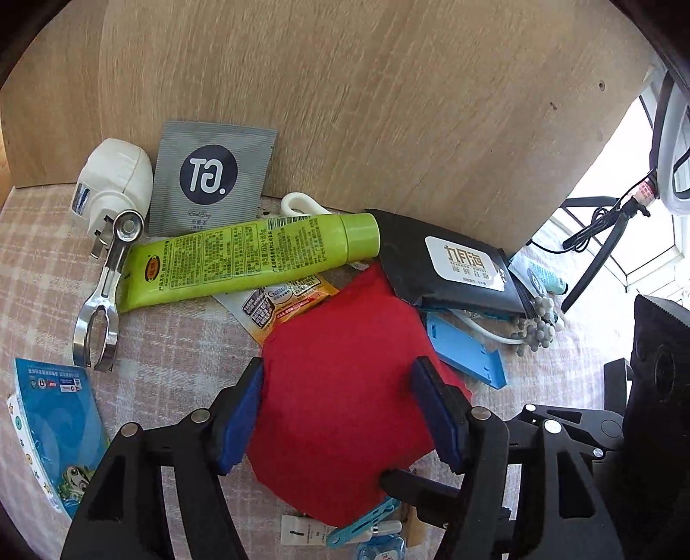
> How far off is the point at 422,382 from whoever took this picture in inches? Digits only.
3.9
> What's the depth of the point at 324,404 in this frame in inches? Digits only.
4.0
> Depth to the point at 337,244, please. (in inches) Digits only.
5.2
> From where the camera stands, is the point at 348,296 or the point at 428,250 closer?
point at 348,296
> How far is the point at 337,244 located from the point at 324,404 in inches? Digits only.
3.0
